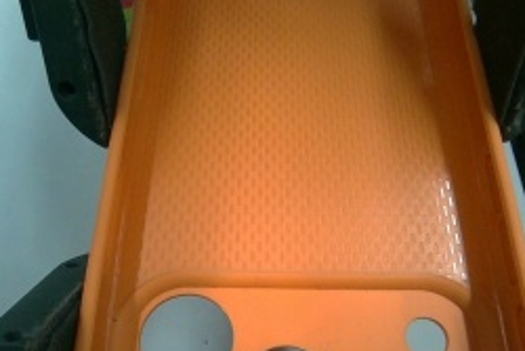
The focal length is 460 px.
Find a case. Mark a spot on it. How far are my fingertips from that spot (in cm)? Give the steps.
Where the fingertips would meet: at (295, 276), depth ≈ 11.4 cm
Case: at (305, 257), depth ≈ 8.4 cm
Forward = object depth - fingertip depth = 8.4 - 11.4 = -3.0 cm
Right of the fingertips ≈ -0.1 cm
Down from the fingertips ≈ -0.5 cm
Straight-line distance = sqrt(forward^2 + right^2 + down^2) = sqrt((-3.0)^2 + (-0.1)^2 + (-0.5)^2) = 3.0 cm
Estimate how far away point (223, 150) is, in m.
0.093
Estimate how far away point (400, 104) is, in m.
0.099
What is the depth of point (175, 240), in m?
0.084
